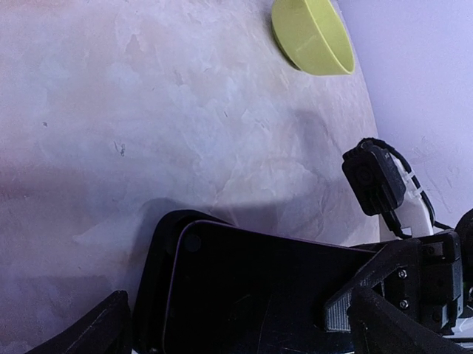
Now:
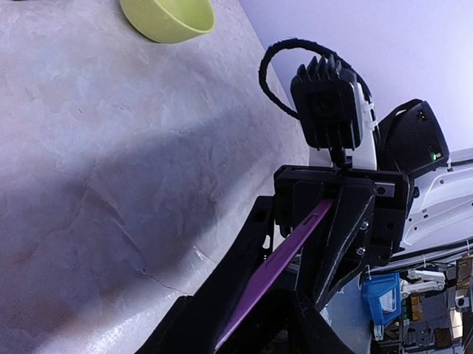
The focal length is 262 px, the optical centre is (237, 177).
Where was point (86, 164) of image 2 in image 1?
[222, 175]
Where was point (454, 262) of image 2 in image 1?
out of view
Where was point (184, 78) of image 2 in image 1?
[313, 113]
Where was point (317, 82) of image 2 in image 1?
moved
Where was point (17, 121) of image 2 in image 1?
[160, 100]
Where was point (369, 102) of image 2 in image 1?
moved
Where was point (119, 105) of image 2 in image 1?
[261, 121]
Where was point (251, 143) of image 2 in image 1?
[353, 194]
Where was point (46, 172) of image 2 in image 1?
[180, 169]
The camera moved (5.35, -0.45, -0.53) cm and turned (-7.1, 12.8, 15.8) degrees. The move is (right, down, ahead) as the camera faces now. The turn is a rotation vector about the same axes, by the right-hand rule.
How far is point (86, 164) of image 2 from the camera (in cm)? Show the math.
In image 1: (222, 175)
Lens distortion: too large to triangulate
Depth ≈ 15.0 cm
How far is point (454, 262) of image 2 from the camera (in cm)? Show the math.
In image 1: out of view, so can't triangulate
Depth ≈ 55.5 cm
